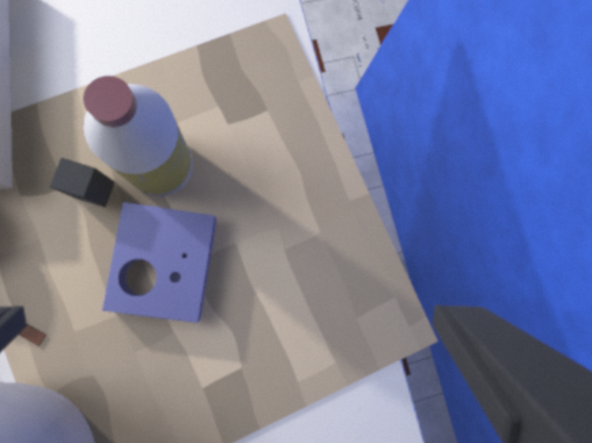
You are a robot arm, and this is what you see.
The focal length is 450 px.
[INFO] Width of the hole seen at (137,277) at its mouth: 3.5 cm
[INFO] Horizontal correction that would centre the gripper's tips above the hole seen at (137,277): 9.5 cm
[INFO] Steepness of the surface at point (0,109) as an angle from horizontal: 90 degrees
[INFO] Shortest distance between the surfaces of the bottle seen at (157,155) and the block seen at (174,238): 1.4 cm
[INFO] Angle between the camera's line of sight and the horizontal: 81 degrees
